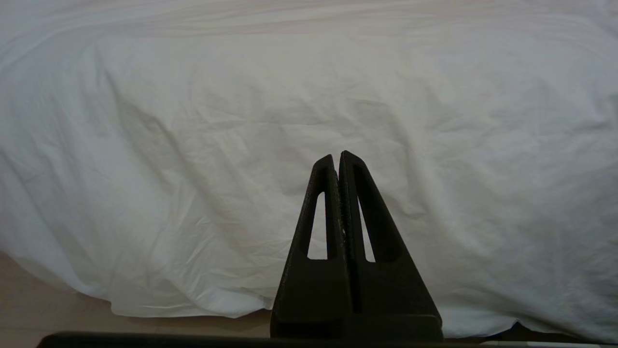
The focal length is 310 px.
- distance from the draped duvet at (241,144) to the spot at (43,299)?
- 81.0 centimeters
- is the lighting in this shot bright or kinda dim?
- it's kinda dim, with a dull, shadowy look.
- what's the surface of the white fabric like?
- wrinkled and creased
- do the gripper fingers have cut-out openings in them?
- yes, each finger has a long opening through it.
